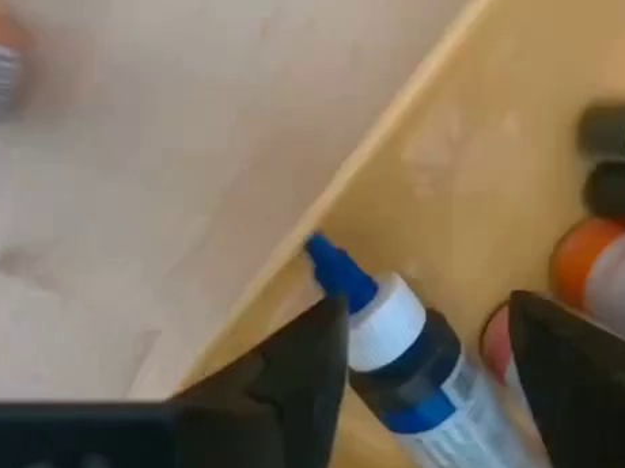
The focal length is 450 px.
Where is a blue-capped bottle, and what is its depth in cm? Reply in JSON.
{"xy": [425, 391], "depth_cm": 11.3}
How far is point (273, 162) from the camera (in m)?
0.133
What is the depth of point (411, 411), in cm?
11.4
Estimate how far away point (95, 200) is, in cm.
12.6
